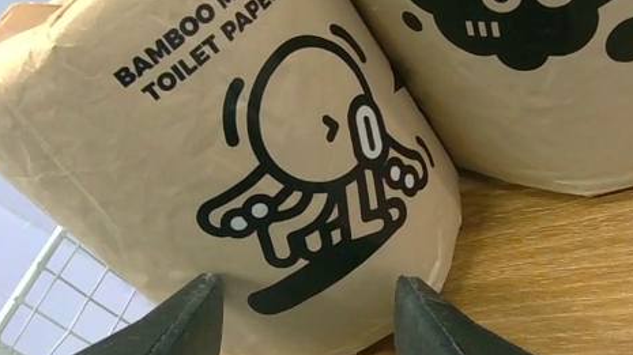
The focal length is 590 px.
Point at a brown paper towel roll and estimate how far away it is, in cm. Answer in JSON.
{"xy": [185, 105], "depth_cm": 12.6}
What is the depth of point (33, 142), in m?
0.125
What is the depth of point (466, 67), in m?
0.135
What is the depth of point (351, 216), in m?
0.147
